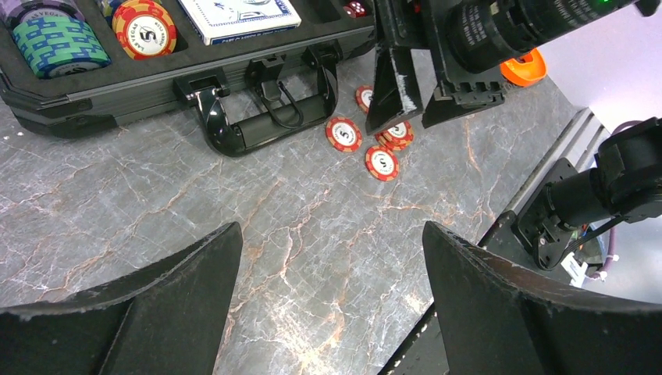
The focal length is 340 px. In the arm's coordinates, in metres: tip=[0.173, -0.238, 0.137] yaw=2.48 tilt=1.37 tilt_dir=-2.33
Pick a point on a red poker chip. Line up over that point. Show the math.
Red poker chip: pixel (343, 136)
Where the gripper would land: (261, 283)
Gap right in the picture: about 0.068 m
Gap up in the picture: about 0.148 m
Picture right, in the arm's axes = (cos(yaw), sin(yaw)) = (cos(2.48), sin(2.48)) = (-0.789, 0.614)
Picture up, in the arm's axes = (-sin(yaw), cos(yaw)) = (-0.614, -0.789)
Move = gap right * picture right + gap up * picture up = 0.068 * (-0.789, 0.614) + 0.148 * (-0.614, -0.789) = (-0.145, -0.075) m
Goal = tip + move = (0.173, -0.238) + (-0.145, -0.075) = (0.028, -0.313) m
Distance to move = sqrt((-0.145)^2 + (-0.075)^2) = 0.163 m
Lined up to begin with (within 0.02 m)? 0.163 >= 0.02, so no
